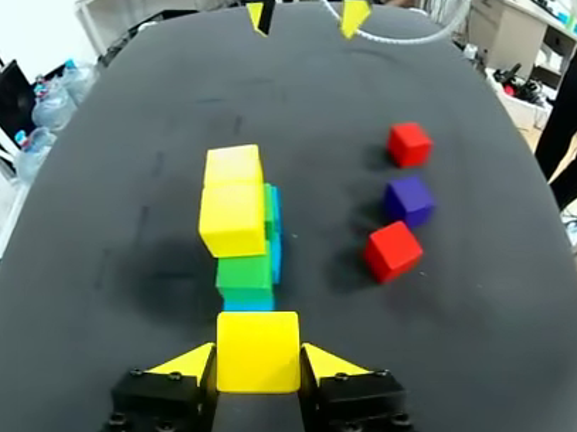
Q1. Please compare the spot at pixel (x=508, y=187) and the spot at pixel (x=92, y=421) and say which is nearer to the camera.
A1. spot at pixel (x=92, y=421)

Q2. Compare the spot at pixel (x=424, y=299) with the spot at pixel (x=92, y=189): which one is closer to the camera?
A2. spot at pixel (x=424, y=299)

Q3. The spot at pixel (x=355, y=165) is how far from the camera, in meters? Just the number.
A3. 0.285

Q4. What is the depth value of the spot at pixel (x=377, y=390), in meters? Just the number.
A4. 0.072

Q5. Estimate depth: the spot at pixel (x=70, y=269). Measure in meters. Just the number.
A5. 0.233

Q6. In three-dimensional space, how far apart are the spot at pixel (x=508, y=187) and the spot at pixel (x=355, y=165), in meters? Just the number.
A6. 0.183

